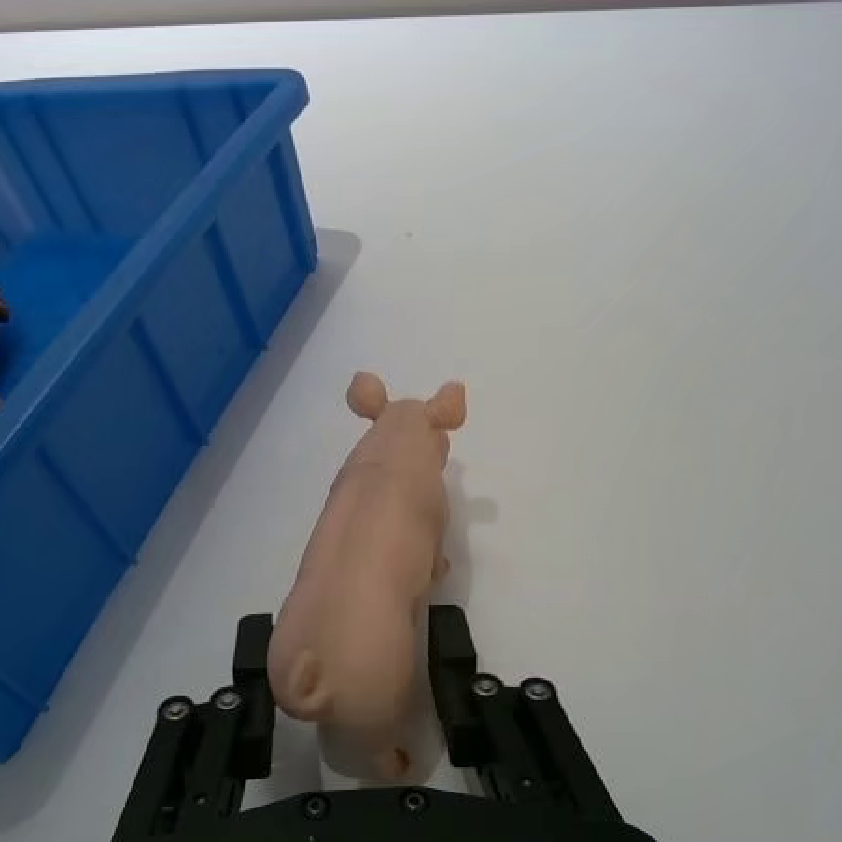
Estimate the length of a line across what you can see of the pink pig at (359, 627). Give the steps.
Actual size ≈ 9.7 cm
Opposite edges: (348, 774), (380, 380)
Size in the image = √((380 - 348)² + (774 - 380)²) = 395 px
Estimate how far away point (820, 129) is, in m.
0.292
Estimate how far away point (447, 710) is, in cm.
14.9
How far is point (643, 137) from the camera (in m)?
0.316
